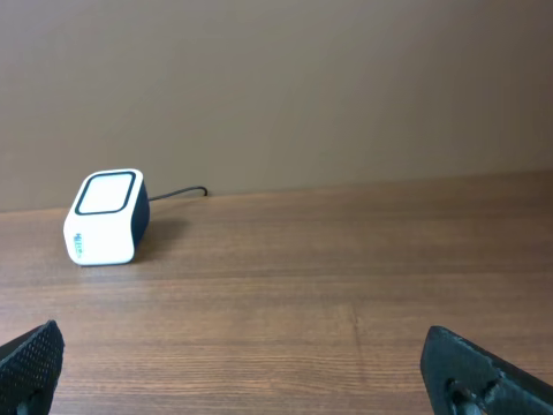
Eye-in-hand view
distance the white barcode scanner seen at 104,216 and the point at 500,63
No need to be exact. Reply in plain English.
The point at 500,63 lies at a distance from the white barcode scanner seen at 104,216 of about 583 mm.
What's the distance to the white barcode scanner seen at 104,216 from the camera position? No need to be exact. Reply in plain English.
The distance from the camera to the white barcode scanner seen at 104,216 comes out to 452 mm.
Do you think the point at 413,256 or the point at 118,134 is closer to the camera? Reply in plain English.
Out of the point at 413,256 and the point at 118,134, closest to the camera is the point at 413,256.
